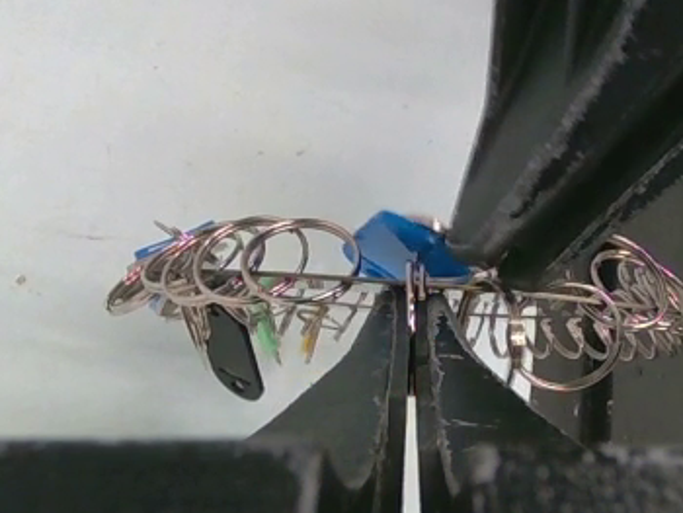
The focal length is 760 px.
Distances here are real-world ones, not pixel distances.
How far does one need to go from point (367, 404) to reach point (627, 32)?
0.208 ft

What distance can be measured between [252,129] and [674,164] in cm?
30.9

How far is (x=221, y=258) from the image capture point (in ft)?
0.610

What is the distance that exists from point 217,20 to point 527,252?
0.332 m

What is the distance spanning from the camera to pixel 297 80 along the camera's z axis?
0.421 m

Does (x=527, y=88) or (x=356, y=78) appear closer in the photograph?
(x=527, y=88)

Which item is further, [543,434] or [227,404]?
[227,404]

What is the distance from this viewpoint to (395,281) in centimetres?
15.4

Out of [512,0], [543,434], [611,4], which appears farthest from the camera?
[512,0]

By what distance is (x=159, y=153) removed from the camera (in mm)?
399

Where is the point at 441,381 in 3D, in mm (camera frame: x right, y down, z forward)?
(13, 16, 99)

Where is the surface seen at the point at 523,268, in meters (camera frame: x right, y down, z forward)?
(0.035, 0.002, 0.142)

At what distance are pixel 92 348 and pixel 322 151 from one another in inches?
5.91

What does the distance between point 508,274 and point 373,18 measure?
32.7 centimetres

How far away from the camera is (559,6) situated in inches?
4.83

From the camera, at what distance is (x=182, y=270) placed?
187 mm

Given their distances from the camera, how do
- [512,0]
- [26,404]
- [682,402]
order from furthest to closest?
[682,402]
[26,404]
[512,0]

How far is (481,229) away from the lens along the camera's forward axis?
0.456 ft

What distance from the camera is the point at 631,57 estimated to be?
0.107 metres

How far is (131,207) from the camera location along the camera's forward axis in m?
0.389

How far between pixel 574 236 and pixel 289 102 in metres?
0.302

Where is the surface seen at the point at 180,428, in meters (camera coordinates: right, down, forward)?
(-0.073, 0.078, 0.361)

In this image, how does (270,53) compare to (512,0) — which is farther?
(270,53)
